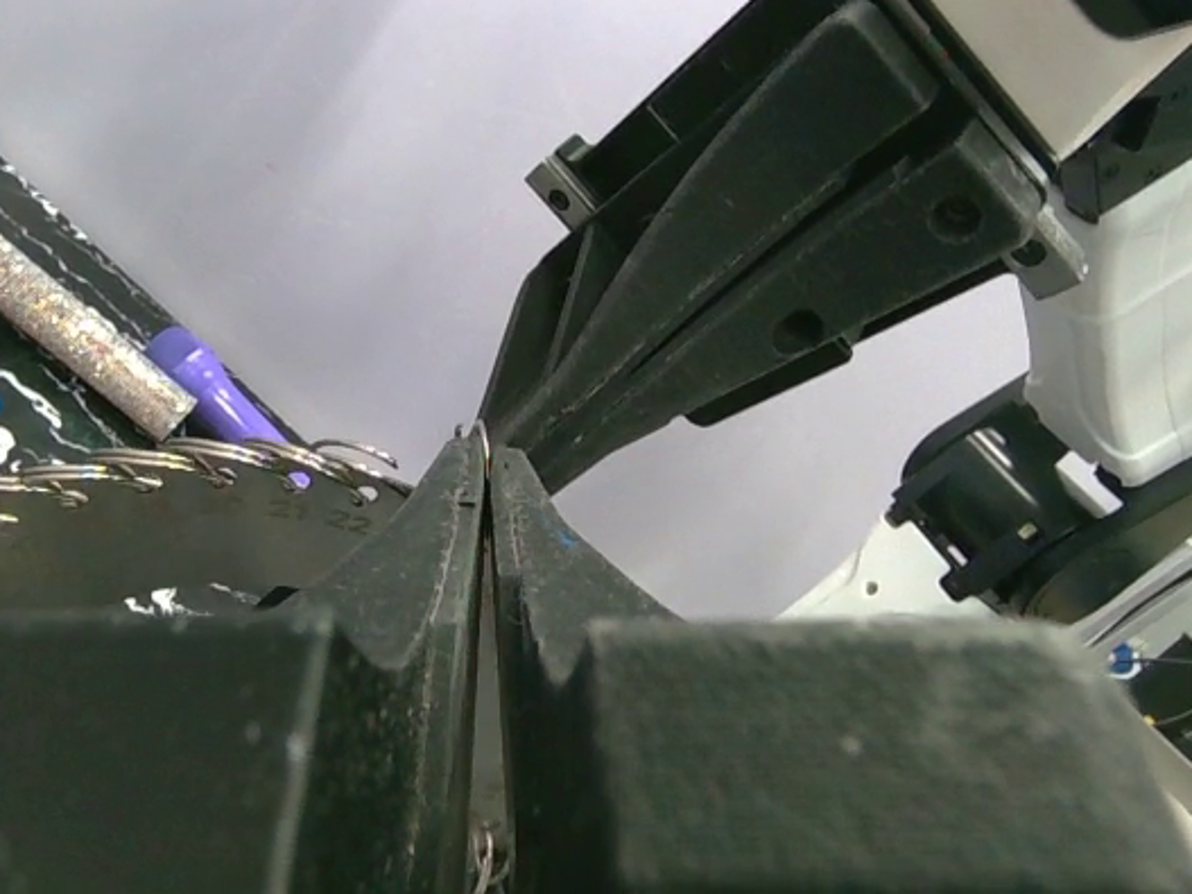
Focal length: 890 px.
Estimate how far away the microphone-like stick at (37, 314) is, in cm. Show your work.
Physical size ≈ 3.9 cm
Edges: (23, 331), (62, 287)
Size in pixels = sqrt((62 - 23)^2 + (331 - 287)^2) = 59 px
Depth = focal length * physical size / size in pixels = 890 * 3.9 / 59 = 58.8 cm
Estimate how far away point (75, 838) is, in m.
0.029
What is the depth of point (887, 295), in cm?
15.7
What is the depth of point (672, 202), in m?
0.164
